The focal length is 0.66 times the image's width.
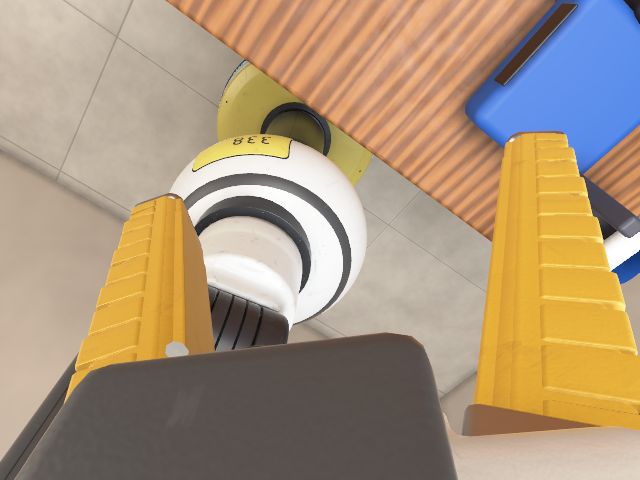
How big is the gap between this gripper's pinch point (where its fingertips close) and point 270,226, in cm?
39.3

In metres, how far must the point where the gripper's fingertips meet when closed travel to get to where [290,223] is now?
0.405

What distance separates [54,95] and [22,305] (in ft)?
2.335

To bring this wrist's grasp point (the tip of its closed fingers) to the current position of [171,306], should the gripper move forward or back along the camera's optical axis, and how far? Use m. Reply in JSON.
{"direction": "back", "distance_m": 0.064}

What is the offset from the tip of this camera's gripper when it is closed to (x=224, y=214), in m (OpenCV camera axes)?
(-0.134, -0.017, 0.397)

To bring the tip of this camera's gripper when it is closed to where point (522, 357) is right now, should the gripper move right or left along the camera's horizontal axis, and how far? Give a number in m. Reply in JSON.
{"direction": "right", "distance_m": 0.024}

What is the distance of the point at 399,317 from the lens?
185.3 centimetres

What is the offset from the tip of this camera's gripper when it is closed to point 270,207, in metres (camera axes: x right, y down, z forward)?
(-0.074, -0.026, 0.402)

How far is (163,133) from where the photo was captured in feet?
4.855

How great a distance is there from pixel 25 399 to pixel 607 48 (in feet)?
4.356

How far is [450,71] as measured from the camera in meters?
0.649

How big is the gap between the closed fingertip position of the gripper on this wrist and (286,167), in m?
0.445

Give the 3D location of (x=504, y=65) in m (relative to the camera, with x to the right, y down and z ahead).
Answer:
(0.264, -0.250, 0.612)

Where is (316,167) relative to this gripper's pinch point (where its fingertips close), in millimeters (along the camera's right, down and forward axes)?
(-13, -88, 453)

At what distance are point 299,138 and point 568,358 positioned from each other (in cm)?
92.4

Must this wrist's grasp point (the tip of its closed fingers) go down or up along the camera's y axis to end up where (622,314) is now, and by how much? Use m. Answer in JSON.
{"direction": "down", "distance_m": 0.029}

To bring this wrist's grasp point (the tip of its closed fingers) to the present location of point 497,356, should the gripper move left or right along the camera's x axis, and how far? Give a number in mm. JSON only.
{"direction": "right", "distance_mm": 22}

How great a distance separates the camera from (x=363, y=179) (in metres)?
1.535

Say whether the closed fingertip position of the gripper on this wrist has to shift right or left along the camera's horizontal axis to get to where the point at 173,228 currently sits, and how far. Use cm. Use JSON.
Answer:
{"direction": "left", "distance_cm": 5.7}

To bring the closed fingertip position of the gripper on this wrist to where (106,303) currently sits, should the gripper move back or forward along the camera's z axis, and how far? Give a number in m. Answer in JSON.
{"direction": "back", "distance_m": 0.061}
